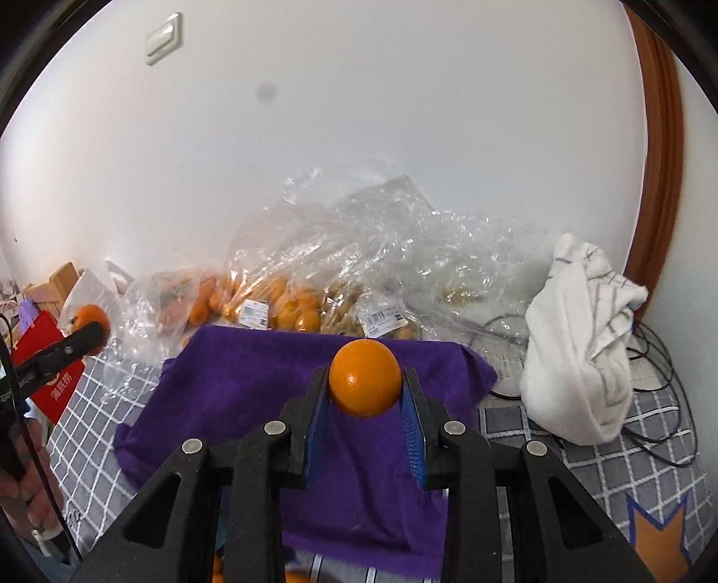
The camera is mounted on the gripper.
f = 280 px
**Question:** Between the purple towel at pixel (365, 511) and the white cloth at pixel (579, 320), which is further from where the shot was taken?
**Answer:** white cloth

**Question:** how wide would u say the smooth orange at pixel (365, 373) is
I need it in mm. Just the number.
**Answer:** 29

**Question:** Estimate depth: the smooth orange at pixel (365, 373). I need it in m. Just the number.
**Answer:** 0.103

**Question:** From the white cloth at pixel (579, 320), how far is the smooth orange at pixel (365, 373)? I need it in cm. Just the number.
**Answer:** 21.9

